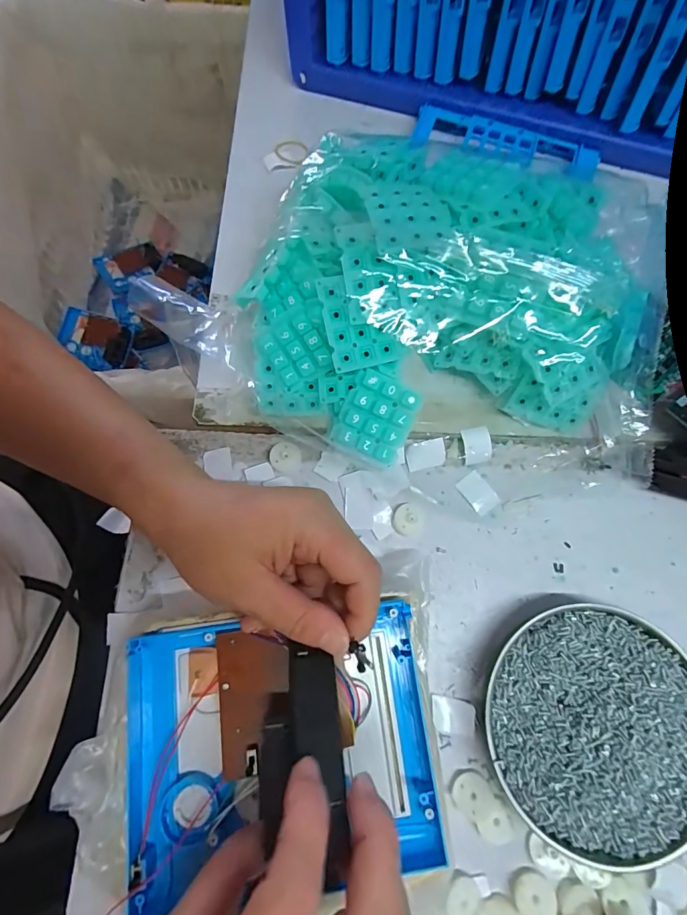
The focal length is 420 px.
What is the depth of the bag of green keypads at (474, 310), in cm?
29.6
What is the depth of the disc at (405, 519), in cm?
30.0
